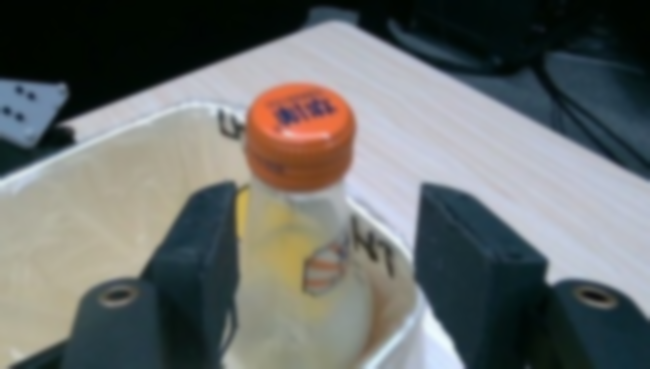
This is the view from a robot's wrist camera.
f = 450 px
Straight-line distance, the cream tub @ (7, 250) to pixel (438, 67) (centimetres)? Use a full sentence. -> The real-world distance between the cream tub @ (7, 250) and pixel (438, 67) is approximately 169.1 cm.
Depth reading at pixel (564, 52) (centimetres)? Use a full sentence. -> The distance between the camera and pixel (564, 52) comes out to 185.6 cm.
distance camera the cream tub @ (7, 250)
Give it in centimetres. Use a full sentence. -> The depth of the cream tub @ (7, 250) is 19.2 cm.
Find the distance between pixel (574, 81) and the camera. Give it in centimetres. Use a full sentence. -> In camera coordinates, pixel (574, 81) has a depth of 170.5 cm.
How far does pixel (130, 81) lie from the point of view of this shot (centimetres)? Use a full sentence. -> Pixel (130, 81) has a depth from the camera of 127.1 cm.
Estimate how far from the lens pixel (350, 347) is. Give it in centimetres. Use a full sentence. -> Measured from the camera, pixel (350, 347) is 15.4 cm away.
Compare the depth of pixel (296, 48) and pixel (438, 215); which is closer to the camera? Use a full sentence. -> Comparing pixel (296, 48) and pixel (438, 215), the smaller distance from the camera belongs to pixel (438, 215).
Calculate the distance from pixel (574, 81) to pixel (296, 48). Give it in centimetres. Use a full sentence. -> The vector from pixel (574, 81) to pixel (296, 48) has a length of 149.9 cm.
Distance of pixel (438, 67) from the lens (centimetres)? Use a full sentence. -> Looking through the camera, pixel (438, 67) is about 171.5 cm away.
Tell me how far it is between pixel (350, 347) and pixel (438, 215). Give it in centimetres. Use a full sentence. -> The vector from pixel (350, 347) to pixel (438, 215) has a length of 8.1 cm.
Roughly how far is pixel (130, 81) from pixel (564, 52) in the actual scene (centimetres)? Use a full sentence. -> Pixel (564, 52) lies at a distance from pixel (130, 81) of about 163.7 cm.
